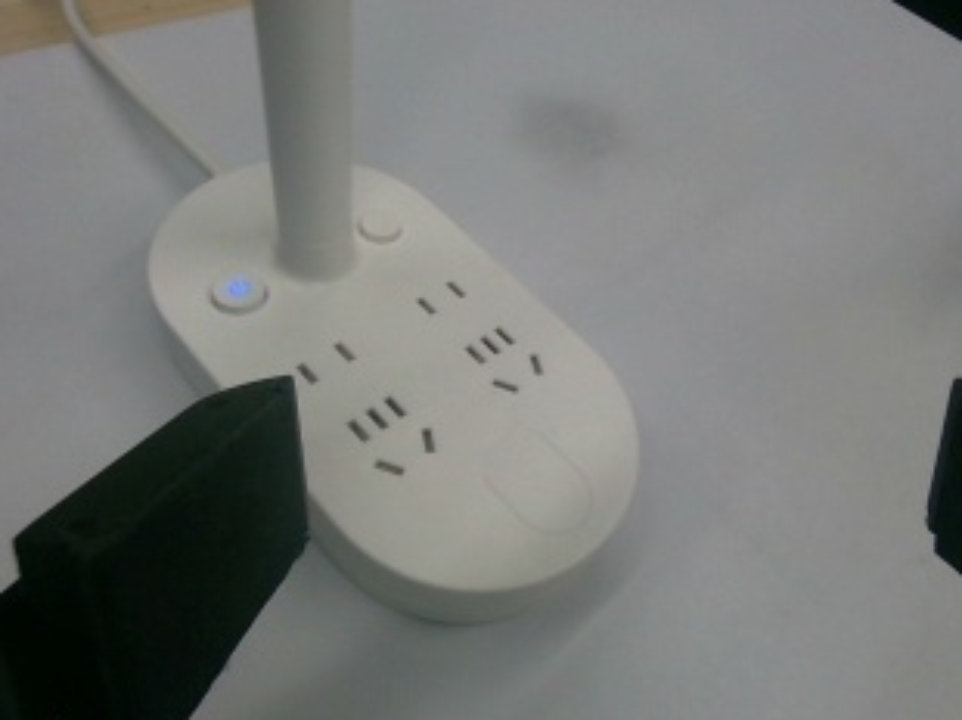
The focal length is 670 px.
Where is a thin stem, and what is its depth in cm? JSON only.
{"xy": [305, 125], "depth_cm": 17.0}
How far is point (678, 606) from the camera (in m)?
0.209
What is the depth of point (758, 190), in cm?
35.1
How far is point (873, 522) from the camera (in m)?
0.245
